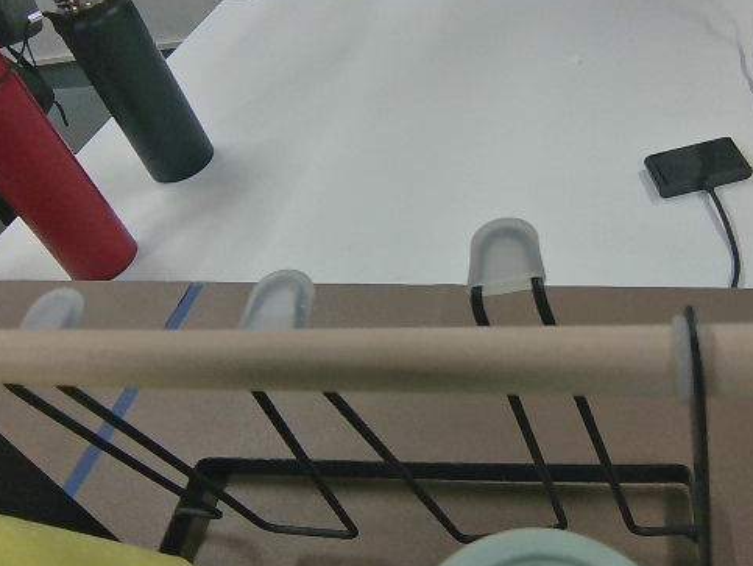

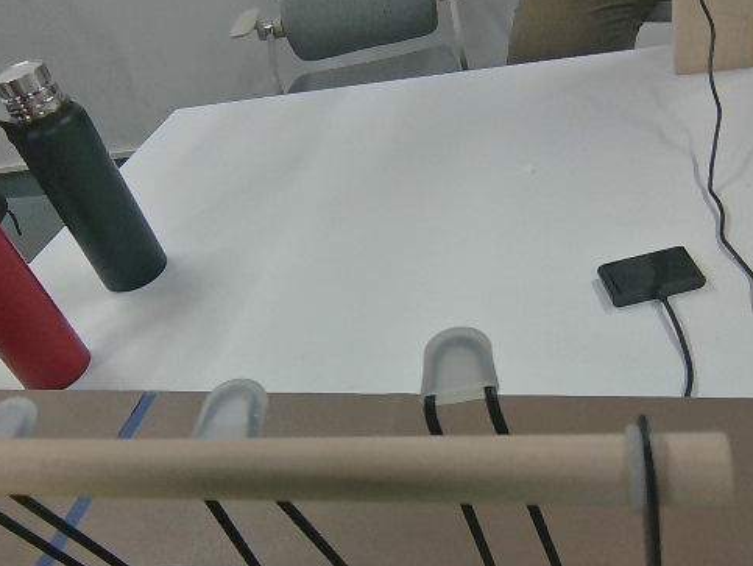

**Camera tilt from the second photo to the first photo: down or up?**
down

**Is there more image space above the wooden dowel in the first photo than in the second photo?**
no

